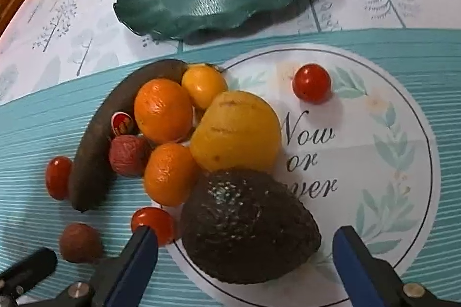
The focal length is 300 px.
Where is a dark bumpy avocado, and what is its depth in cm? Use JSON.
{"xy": [245, 229], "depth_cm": 12.9}
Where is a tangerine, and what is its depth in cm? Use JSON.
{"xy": [161, 105], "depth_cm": 18.8}
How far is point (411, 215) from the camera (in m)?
0.16
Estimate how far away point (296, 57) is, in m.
0.23
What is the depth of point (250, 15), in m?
0.24
